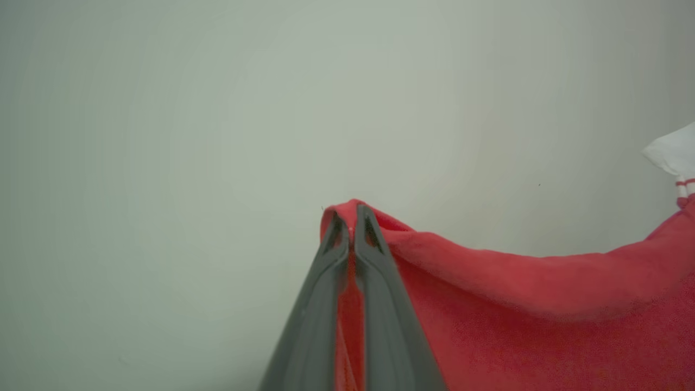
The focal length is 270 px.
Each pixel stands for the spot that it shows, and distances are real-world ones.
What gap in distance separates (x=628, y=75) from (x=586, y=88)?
0.260 m

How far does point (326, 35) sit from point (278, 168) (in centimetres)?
23.9

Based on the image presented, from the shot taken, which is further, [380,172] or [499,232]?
[499,232]

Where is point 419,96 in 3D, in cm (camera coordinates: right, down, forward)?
(14.7, -17.7, 51.2)

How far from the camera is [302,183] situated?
1.561 feet

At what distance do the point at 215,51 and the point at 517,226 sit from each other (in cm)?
74.0

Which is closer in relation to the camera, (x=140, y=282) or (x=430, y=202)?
(x=140, y=282)

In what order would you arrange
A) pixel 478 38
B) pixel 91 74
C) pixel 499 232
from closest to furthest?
pixel 91 74 < pixel 478 38 < pixel 499 232

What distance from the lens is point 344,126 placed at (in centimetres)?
47.9

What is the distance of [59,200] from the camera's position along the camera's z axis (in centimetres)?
37.5

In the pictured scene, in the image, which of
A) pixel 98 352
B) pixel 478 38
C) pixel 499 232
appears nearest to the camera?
pixel 98 352

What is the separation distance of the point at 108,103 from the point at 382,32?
45.1 cm

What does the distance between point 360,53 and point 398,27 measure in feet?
0.300

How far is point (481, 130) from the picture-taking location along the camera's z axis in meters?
0.566

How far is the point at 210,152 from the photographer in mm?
424

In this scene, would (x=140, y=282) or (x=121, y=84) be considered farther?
(x=140, y=282)

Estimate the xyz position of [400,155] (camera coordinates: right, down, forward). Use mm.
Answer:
(111, -65, 522)

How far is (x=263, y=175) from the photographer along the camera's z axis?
0.454 m

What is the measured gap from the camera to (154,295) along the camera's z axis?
0.439 m

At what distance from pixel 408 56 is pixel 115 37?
46.6 centimetres

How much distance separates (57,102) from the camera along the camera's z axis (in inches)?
13.84

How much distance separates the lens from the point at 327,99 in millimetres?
461

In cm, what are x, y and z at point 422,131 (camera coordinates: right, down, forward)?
(15.5, -11.4, 52.7)
